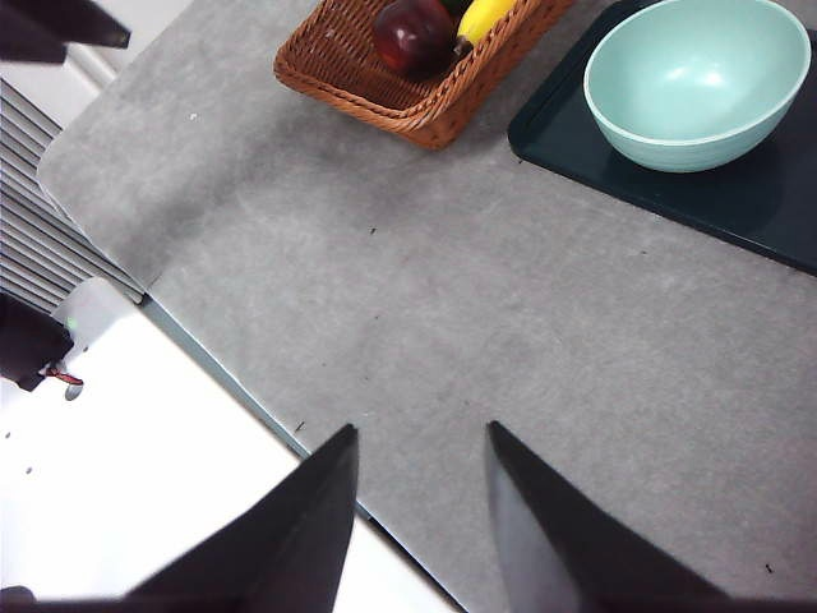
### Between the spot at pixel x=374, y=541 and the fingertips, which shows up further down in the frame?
the spot at pixel x=374, y=541

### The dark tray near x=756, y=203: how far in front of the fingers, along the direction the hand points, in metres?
0.236 metres

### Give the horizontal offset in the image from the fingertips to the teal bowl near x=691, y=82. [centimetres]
18.3 centimetres to the right

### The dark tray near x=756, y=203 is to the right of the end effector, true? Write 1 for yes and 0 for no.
1

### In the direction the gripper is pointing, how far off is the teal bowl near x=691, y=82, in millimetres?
313 millimetres

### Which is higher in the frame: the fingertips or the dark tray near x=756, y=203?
the dark tray near x=756, y=203

